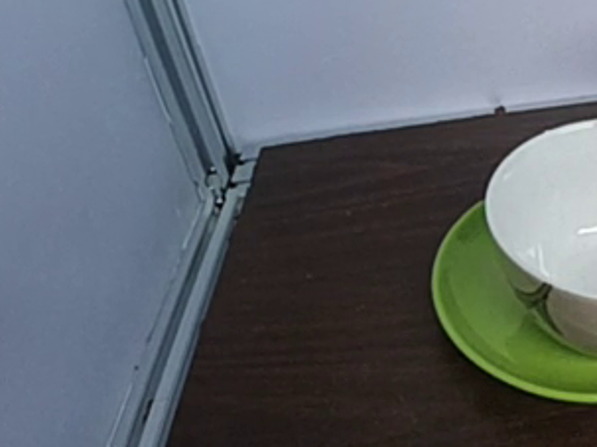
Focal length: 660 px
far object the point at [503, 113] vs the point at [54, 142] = point at [503, 113]
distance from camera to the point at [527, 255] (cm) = 27
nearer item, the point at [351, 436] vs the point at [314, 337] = point at [351, 436]
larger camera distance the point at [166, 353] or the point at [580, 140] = point at [166, 353]
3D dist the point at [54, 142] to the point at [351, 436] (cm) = 22
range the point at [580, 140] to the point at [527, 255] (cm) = 6
